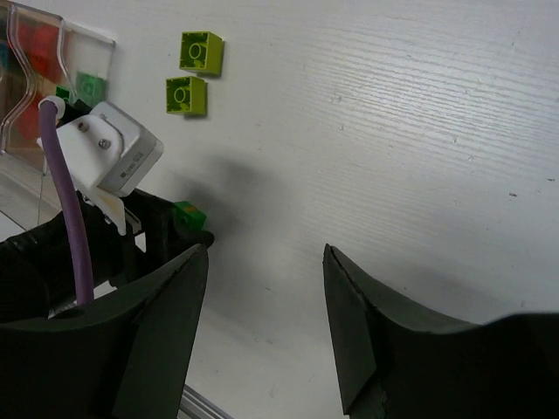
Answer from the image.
[INFO] the green lego at <201, 47> width (real) (mm): 38
[INFO] more distant of the green brick at <90, 86> / the green lego at <201, 47>: green brick
